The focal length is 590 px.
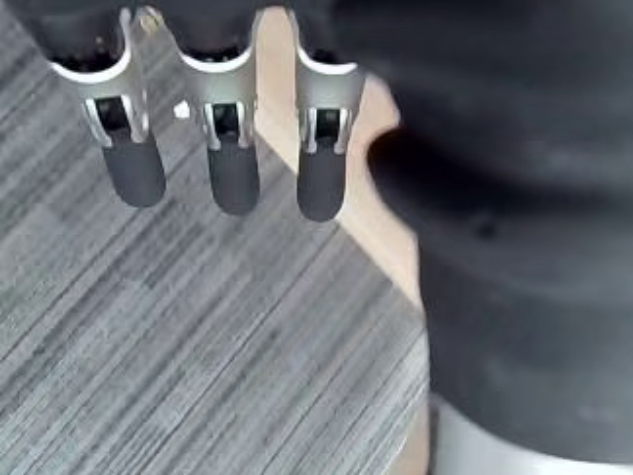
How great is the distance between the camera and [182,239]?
2.032 ft

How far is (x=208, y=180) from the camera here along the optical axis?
2.079 ft

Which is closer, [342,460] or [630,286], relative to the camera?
[630,286]

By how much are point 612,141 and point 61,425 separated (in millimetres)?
610

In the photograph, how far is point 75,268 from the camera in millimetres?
570

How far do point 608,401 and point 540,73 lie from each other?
2.6cm

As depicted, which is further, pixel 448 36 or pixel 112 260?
pixel 112 260

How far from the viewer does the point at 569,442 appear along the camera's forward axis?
0.050 meters

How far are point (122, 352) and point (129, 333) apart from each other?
0.069 feet

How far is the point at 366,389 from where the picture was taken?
2.344 feet

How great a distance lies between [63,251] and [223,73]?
0.489 metres

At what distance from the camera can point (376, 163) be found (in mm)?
61

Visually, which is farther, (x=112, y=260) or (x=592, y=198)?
(x=112, y=260)

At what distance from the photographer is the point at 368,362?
2.349 ft

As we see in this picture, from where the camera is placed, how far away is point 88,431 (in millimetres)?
567

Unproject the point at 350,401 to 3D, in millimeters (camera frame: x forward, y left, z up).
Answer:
(703, -42, -199)

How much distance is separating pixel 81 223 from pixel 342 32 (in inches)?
22.39

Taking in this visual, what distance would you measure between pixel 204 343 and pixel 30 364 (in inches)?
6.73

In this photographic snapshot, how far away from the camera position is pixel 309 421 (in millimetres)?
677

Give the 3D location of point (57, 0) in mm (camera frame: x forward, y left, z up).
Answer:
(76, 32, 29)

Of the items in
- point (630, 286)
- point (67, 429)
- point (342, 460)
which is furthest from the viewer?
point (342, 460)

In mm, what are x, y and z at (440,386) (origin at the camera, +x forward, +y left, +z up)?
(59, -13, -15)

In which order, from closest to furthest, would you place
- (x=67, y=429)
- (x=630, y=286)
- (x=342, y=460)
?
(x=630, y=286)
(x=67, y=429)
(x=342, y=460)
